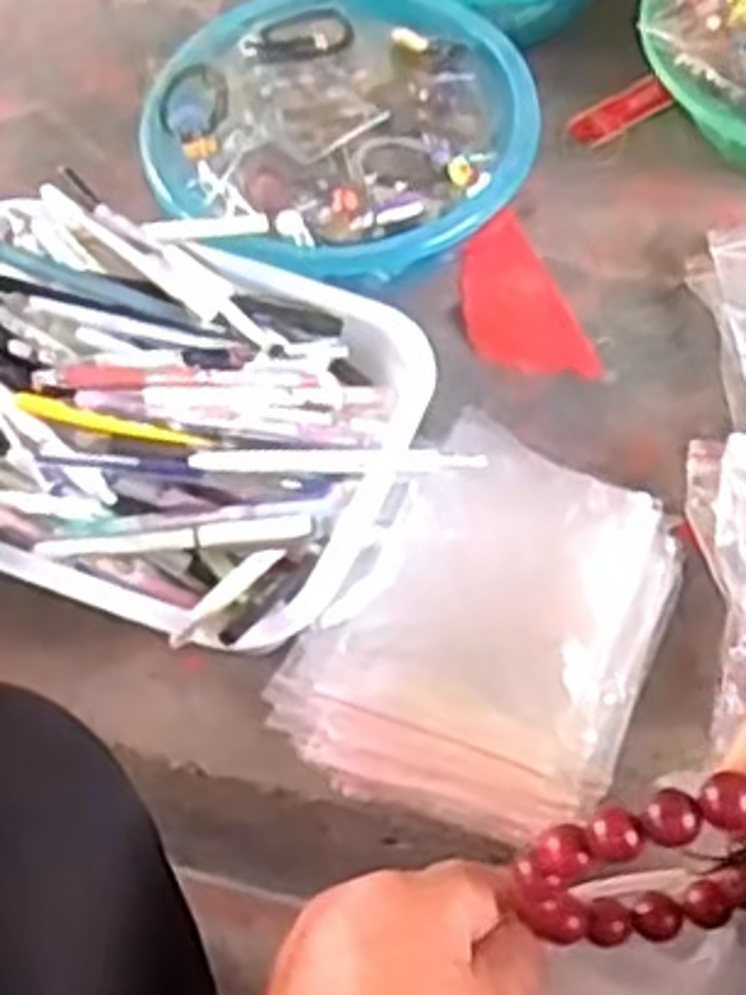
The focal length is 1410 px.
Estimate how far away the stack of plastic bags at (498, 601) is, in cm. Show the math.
Opposite edges: (521, 442), (348, 798)
Physical span ≈ 19.5 cm
Apparent span = √((521 − 348)² + (798 − 442)²) = 396 px
Distance = focal length × physical span / apparent span = 1410 × 19.5 / 396 = 69.4 cm
